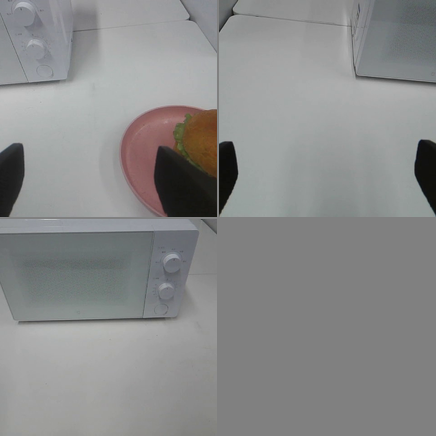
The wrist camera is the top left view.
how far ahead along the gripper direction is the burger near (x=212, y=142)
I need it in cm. 12.2
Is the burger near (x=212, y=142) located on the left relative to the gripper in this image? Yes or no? no
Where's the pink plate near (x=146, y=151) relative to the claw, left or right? right
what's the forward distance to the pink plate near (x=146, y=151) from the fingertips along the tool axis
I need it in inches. 9.4
